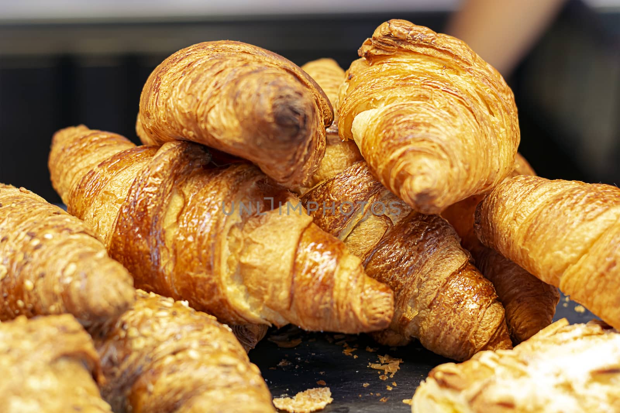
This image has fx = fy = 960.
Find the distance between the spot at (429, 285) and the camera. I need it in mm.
393 millimeters.

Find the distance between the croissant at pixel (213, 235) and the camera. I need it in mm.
353 millimeters.

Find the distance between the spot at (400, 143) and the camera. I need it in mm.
356 millimeters.

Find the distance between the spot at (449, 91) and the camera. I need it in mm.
381 millimeters.

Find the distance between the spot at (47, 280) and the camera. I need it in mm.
324 millimeters.

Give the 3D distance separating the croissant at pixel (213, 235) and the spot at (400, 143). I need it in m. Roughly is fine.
0.08 meters.

